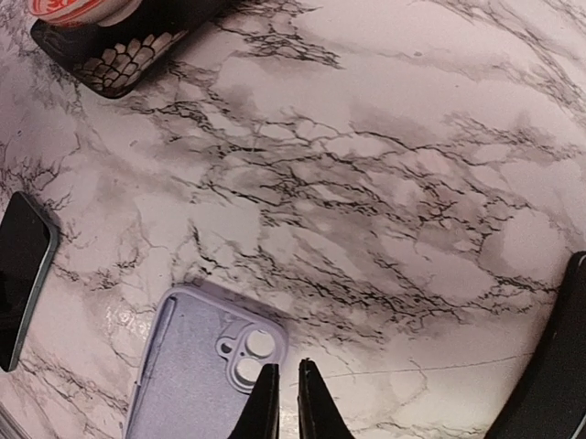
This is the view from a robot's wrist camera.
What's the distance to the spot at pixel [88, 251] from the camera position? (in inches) Somewhere near 7.2 in.
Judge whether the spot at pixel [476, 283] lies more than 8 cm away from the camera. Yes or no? Yes
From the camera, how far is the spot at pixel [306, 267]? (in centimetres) About 16.8 cm from the camera.
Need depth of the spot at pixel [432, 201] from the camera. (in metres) The spot at pixel [432, 201] sits about 0.166 m away.
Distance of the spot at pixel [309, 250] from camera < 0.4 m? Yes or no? Yes
